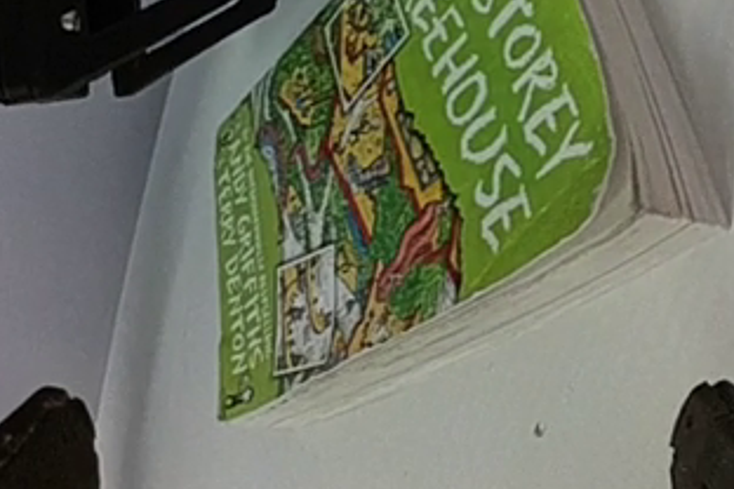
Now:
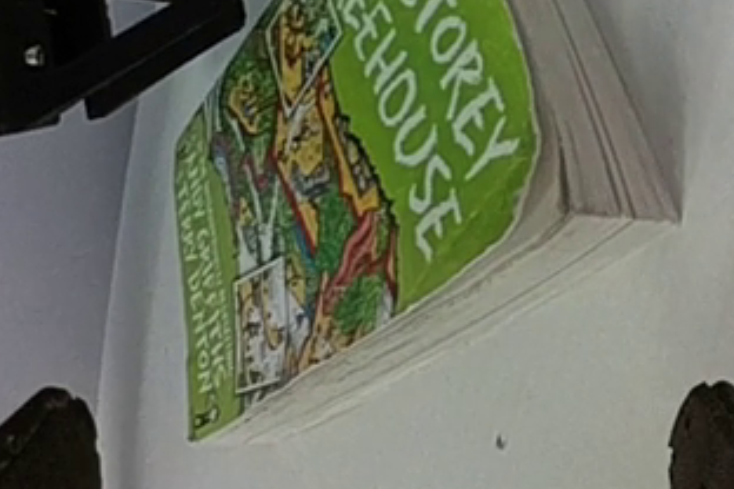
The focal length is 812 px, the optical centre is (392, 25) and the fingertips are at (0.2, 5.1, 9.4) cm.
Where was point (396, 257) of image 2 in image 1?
[459, 248]
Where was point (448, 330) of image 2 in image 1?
[501, 320]
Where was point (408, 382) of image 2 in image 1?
[449, 369]
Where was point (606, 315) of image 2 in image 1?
[653, 312]
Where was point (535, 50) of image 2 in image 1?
[608, 61]
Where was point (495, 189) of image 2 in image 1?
[567, 187]
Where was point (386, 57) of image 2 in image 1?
[456, 59]
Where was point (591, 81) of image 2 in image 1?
[655, 91]
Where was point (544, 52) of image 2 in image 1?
[615, 63]
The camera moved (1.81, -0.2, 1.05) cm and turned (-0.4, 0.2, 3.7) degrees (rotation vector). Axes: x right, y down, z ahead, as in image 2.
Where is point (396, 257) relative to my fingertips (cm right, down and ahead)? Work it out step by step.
Match in image 1: (459, 248)
Lens distortion: small
With the camera's turn undone = (459, 248) rotated by (0.4, -0.2, -3.7) degrees = (470, 237)
Disparity in x = 470 − 396 = 74 px
Pixels from centre = 470 − 392 = 78 px
Depth = (focal length × move right − pixels from centre × move ahead) ÷ disparity = (812 × 1.81 − 78 × 1.05) ÷ 74 = (1469.72 − 81.9) ÷ 74 = 1387.82 ÷ 74 = 18.8 cm
Right of the camera = (x − centre x) × depth ÷ focal length = (396 − 392) × 18.8 ÷ 812 = 0.1 cm
Down from the camera = (y − centre y) × depth ÷ focal length = (257 − 25) × 18.8 ÷ 812 = 5.4 cm
From the fingertips = (right, down, depth) − fingertips = (0.1, 5.4, 18.8) − (0.2, 5.1, 9.4) = (-0.1, 0.3, 9.4) cm
Between the fingers? no
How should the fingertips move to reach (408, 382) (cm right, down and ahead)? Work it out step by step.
Match in image 1: (449, 369)
Lens distortion: too large to triangulate
Estimated depth ≈ 21.9 cm
Right of the camera ≈ 0.5 cm
Down from the camera ≈ 10.3 cm
From the fingertips = (right, down, depth) − fingertips = (0.5, 10.3, 21.9) − (0.2, 5.1, 9.4) = (0.3, 5.2, 12.5) cm
Between the fingers? no
